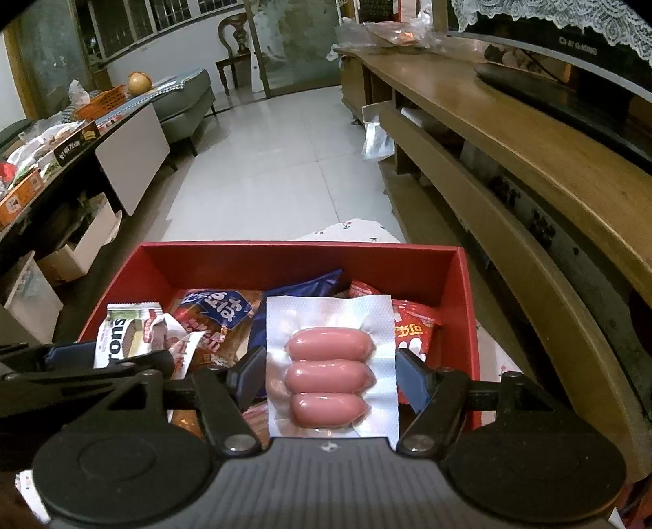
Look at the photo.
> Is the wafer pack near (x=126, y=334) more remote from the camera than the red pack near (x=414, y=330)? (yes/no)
no
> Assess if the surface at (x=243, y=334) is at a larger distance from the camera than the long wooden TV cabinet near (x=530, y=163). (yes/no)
yes
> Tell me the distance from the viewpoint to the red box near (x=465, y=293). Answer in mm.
approx. 171 mm
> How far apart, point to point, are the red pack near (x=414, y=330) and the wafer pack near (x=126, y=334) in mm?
approx. 192 mm
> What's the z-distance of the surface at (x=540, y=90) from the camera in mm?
approx. 306 mm
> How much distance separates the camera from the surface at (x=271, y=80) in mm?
approx. 2045 mm
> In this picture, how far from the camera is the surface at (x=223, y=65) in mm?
approx. 2407 mm
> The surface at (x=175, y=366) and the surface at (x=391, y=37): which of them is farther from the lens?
the surface at (x=391, y=37)
